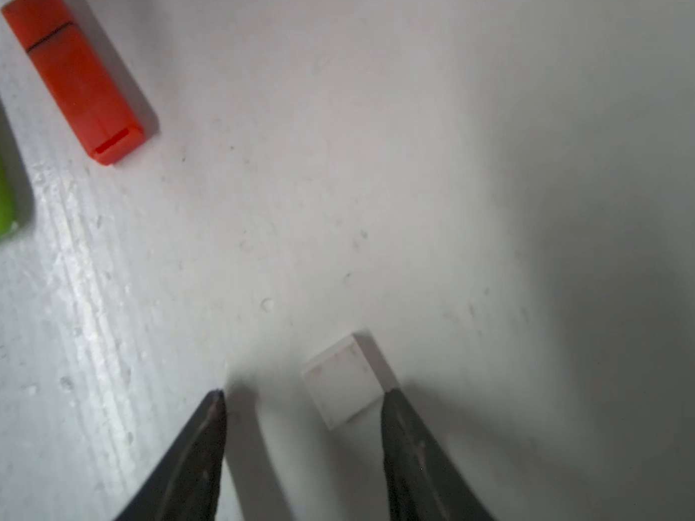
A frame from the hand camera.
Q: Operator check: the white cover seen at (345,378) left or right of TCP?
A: Right
